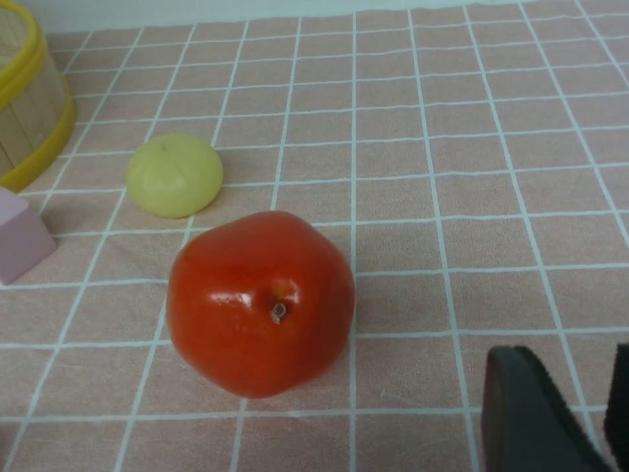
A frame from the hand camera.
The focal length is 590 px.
Pixel x=383, y=354 has a depth from the camera of 277 mm.
In camera coordinates, pixel x=26, y=377 has a depth of 288 mm.
Of pixel x=129, y=273 and pixel x=491, y=30, the camera is farther from pixel x=491, y=30.
For pixel x=603, y=404 versus pixel x=398, y=183, closer to the camera is pixel x=603, y=404.
The direct distance between pixel x=129, y=273 and pixel x=26, y=377 works out to 73 mm.
The range from the camera to pixel x=173, y=234 is 352 mm.
The distance from pixel x=173, y=234 to pixel x=383, y=354 is 148 mm.
